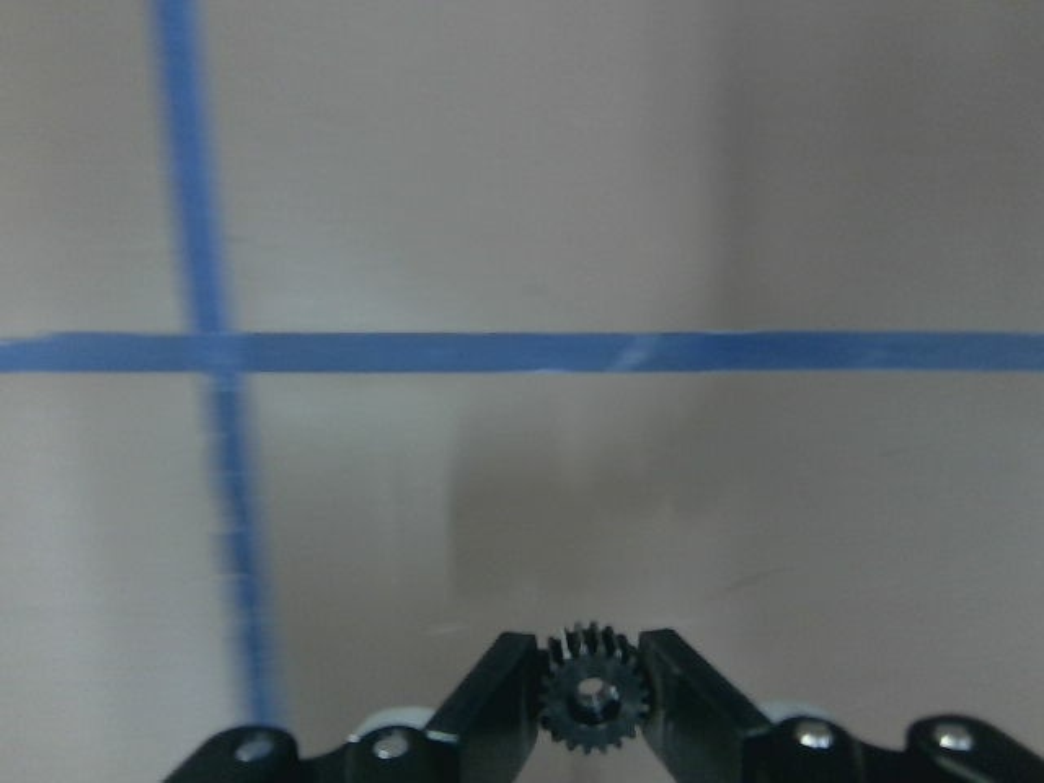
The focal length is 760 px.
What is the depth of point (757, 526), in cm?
19.6
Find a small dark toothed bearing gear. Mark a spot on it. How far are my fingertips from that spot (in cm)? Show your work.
Where the fingertips would meet: pixel (585, 665), depth ≈ 16.0 cm
Small dark toothed bearing gear: pixel (596, 692), depth ≈ 13.3 cm
Forward = object depth − fingertip depth = 13.3 − 16.0 = -2.7 cm
Right of the fingertips ≈ 0.0 cm
Down from the fingertips ≈ -0.5 cm
Total distance = √(forward² + right² + down²) = √((-2.7)² + 0.0² + (-0.5)²) = 2.7 cm
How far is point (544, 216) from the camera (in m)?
0.18
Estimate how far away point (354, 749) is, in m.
0.11
